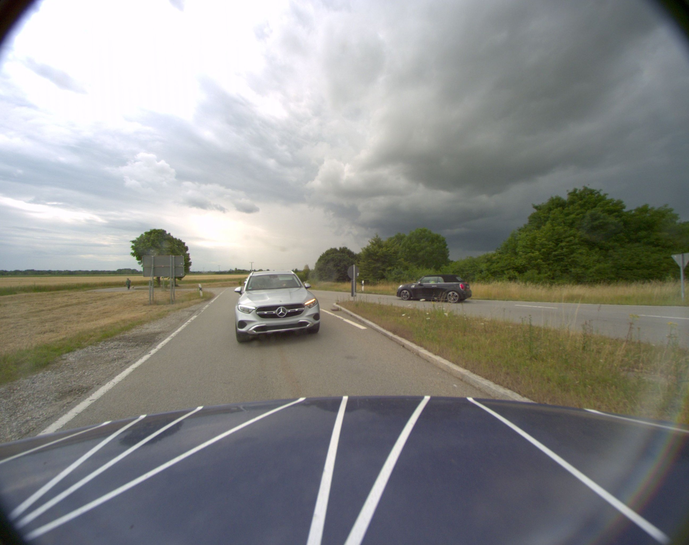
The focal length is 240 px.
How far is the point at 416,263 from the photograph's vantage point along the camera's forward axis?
32.7 metres

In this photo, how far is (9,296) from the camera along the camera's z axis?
68.8 feet

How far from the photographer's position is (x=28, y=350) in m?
6.08

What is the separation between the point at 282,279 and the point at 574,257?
26.3 metres

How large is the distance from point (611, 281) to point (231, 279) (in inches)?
2775

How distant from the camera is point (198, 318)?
9585 mm

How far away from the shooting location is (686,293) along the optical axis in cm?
1208

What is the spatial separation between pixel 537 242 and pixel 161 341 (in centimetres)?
2936

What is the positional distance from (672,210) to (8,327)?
43.4 metres

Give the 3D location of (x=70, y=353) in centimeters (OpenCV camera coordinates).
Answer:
(-610, 173, 535)

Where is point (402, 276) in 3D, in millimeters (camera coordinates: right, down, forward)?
(6376, 113, 27477)

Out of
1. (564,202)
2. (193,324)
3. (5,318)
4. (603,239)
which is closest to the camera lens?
(193,324)

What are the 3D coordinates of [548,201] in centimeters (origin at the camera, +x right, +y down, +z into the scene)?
(2184, -793, 2611)

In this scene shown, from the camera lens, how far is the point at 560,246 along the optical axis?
22218mm

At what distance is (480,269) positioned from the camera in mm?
24843

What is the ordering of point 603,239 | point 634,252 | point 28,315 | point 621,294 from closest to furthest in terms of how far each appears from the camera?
1. point 28,315
2. point 621,294
3. point 634,252
4. point 603,239

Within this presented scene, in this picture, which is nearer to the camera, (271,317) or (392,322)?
(271,317)

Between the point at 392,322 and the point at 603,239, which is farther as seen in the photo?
the point at 603,239

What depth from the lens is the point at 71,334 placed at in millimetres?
7798

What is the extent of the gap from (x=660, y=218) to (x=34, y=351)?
3943cm

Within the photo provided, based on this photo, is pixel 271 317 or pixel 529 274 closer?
pixel 271 317

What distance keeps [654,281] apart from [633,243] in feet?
19.4

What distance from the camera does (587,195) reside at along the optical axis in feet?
78.2
